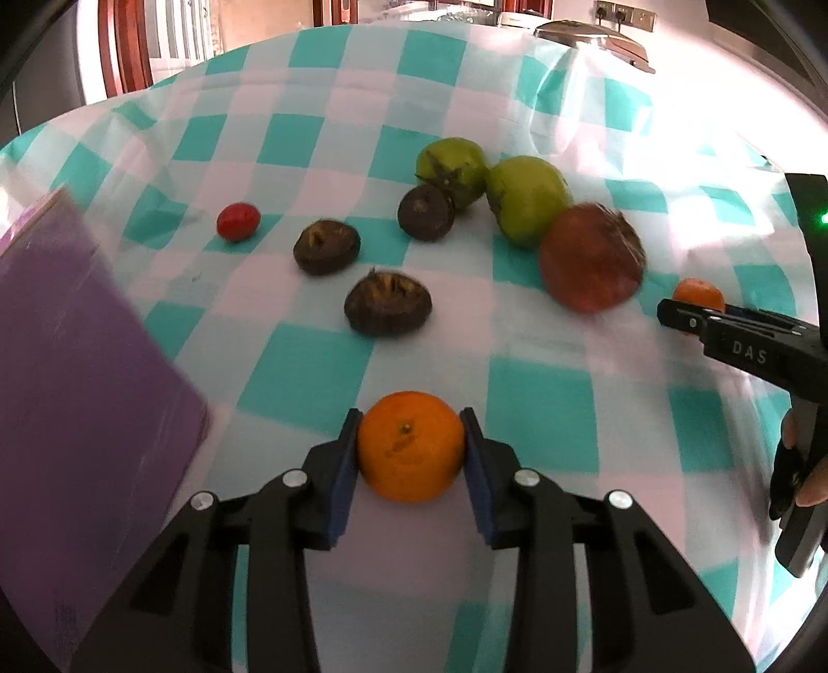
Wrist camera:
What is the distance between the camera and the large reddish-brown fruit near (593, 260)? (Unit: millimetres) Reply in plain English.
The large reddish-brown fruit near (593, 260) is at a depth of 139mm.

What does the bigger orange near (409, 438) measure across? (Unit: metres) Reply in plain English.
Width-wise, the bigger orange near (409, 438) comes in at 0.03m.

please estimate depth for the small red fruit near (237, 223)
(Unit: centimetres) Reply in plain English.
The distance from the camera to the small red fruit near (237, 223) is 20cm.

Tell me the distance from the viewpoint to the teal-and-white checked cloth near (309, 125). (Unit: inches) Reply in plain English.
The teal-and-white checked cloth near (309, 125) sits 9in from the camera.

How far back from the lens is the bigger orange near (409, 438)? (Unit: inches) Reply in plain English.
The estimated depth of the bigger orange near (409, 438) from the camera is 4in.

